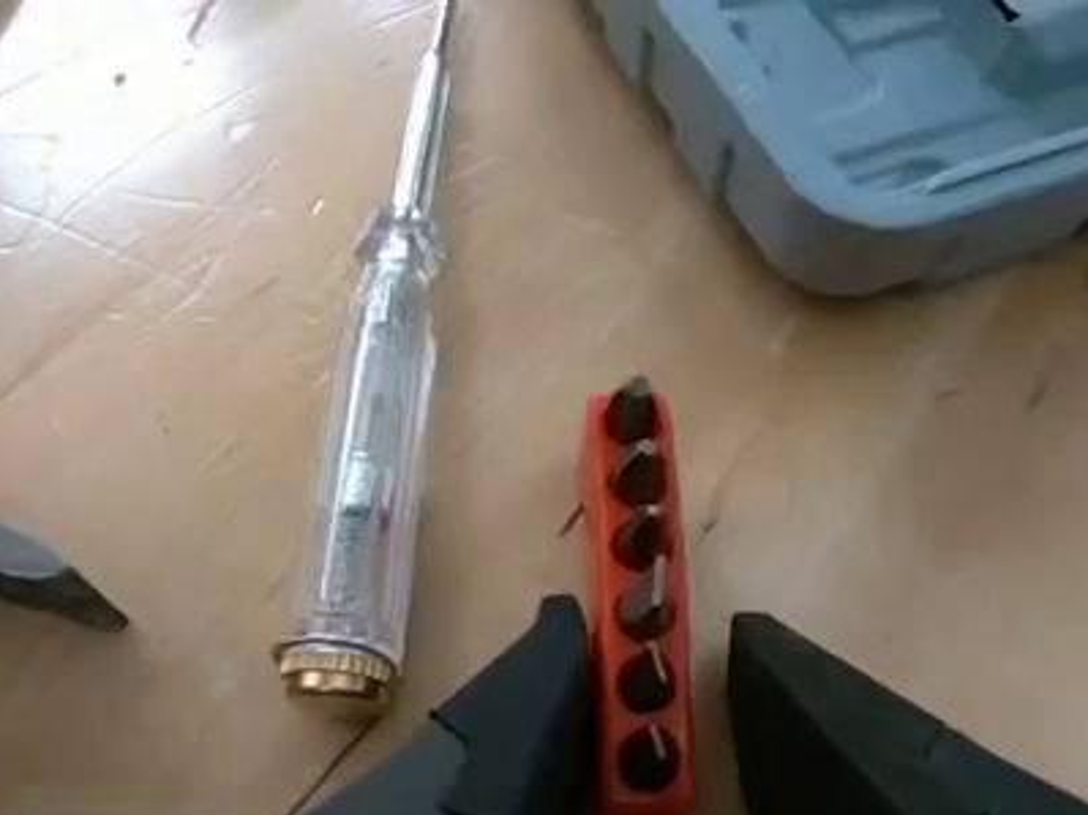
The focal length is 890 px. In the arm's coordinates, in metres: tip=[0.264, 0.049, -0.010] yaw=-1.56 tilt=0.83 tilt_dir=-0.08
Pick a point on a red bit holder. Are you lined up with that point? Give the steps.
Red bit holder: pixel (642, 606)
Spot straight below the gripper: (653, 653)
Offset right in the image ≈ -0.004 m
Offset up in the image ≈ 0.001 m
Image right, in the arm's axes = (cos(yaw), sin(yaw)) = (cos(-1.56), sin(-1.56)) = (0.011, -1.000)
Image up, in the arm's axes = (-sin(yaw), cos(yaw)) = (1.000, 0.011)
Move = offset right × image right + offset up × image up = -0.004 × (0.011, -1.000) + 0.001 × (1.000, 0.011) = (0.001, 0.004) m
New position = tip + move = (0.264, 0.049) + (0.001, 0.004) = (0.265, 0.053) m
Distance to move = √(0.001² + 0.004²) = 0.004 m
Lined up (within 0.02 m)? 0.004 < 0.02, so yes
